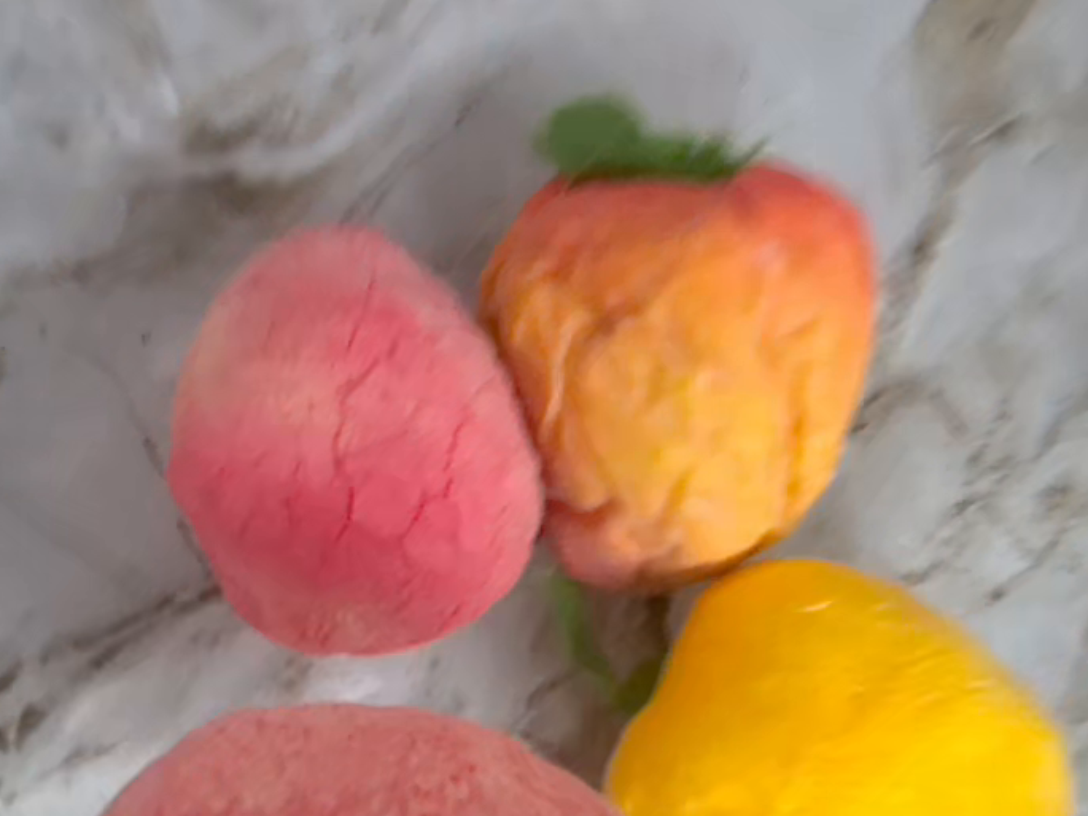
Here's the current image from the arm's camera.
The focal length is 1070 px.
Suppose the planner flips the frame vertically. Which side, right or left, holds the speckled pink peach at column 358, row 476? left
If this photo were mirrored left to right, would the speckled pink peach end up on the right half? yes
